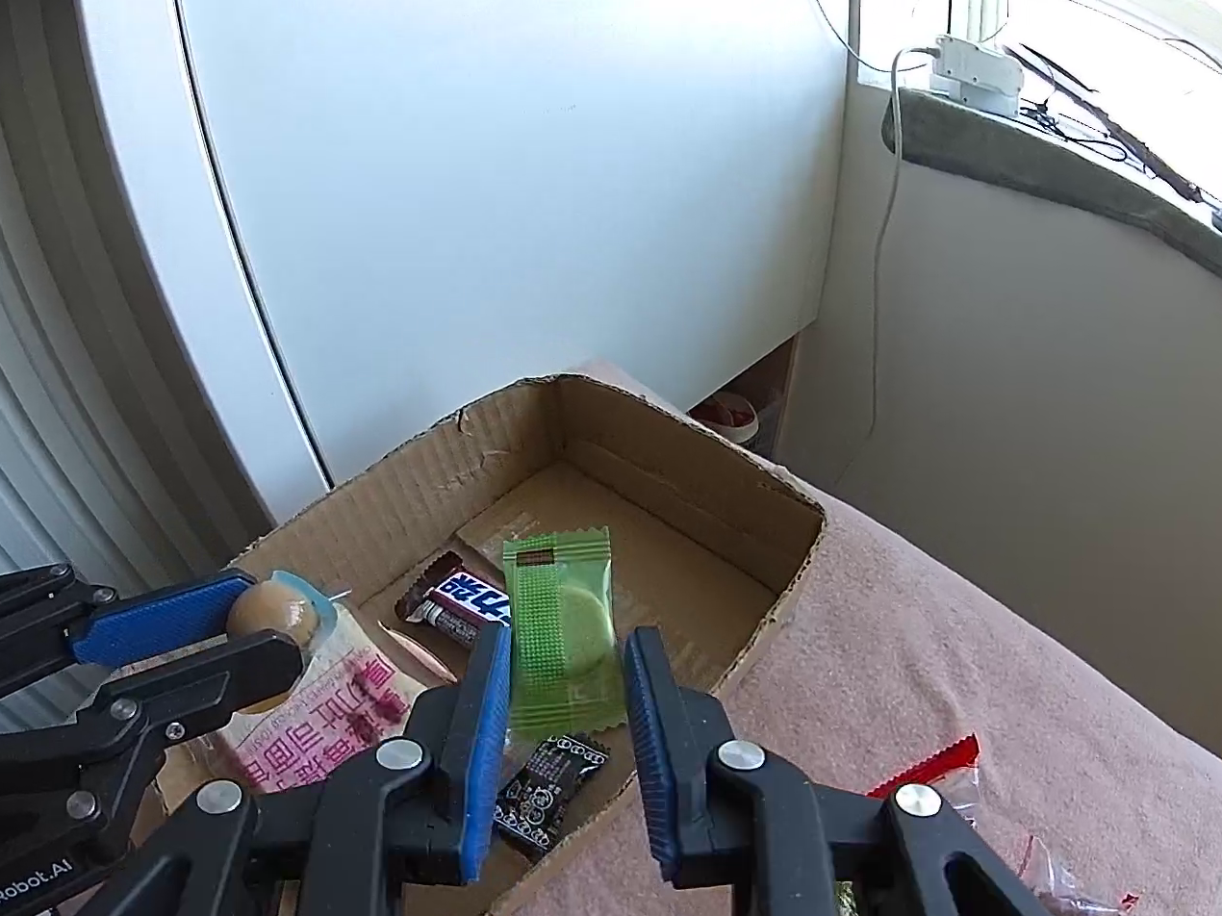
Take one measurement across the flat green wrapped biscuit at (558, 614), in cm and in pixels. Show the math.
Physical size ≈ 4.5 cm
Edges: (552, 532), (569, 733)
Apparent size = √((569 - 552)² + (733 - 532)²) = 202 px
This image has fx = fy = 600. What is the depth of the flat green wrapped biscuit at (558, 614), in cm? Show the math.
Depth = focal length × physical size / apparent size = 600 × 4.5 / 202 = 13.4 cm
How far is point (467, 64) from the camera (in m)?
0.246
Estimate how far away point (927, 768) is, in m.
0.178
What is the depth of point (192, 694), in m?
0.113
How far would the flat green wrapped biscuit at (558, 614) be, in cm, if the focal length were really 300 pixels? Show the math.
Depth = focal length × physical size / apparent size = 300 × 4.5 / 202 = 6.7 cm
